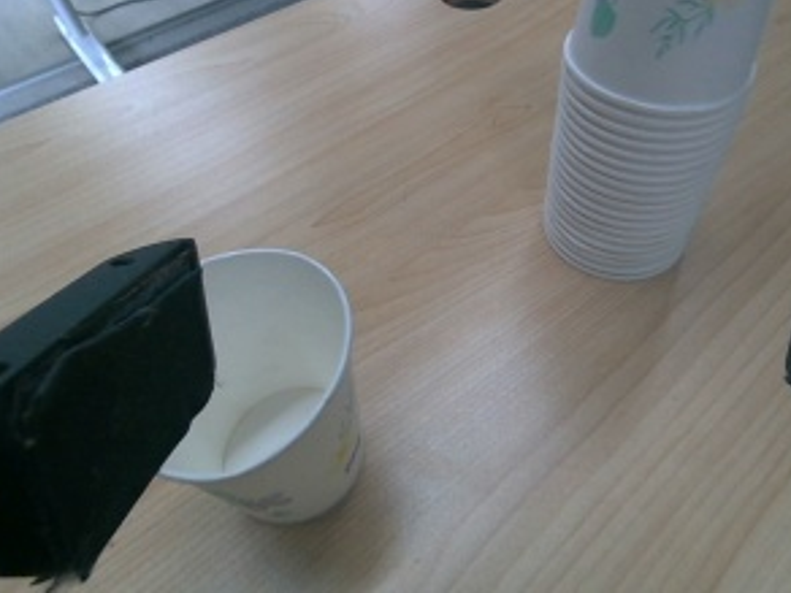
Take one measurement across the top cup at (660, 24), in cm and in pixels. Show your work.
Actual span ≈ 6.3 cm
Endpoints: (575, 24), (765, 24)
Span in pixels = 765 - 575 = 190 px
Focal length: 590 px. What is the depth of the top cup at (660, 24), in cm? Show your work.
Distance from the camera = focal length · actual span / span in pixels = 590 · 6.3 / 190 = 19.6 cm
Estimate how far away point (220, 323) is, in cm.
20.6
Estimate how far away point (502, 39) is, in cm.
41.8
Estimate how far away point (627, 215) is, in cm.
24.8
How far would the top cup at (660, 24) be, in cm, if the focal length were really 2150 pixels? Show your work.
Distance from the camera = focal length · actual span / span in pixels = 2150 · 6.3 / 190 = 71.3 cm
